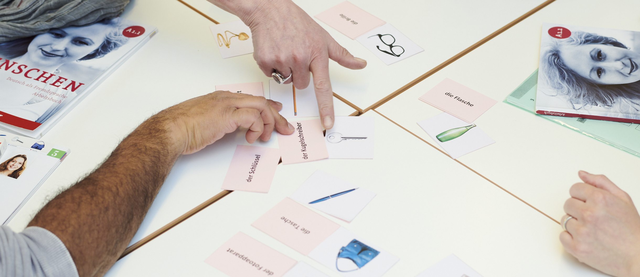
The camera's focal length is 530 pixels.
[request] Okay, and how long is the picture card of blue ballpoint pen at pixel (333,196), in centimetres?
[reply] 7.2
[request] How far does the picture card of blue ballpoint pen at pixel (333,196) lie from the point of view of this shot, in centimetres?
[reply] 53.2
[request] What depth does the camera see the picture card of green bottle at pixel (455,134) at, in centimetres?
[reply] 59.3
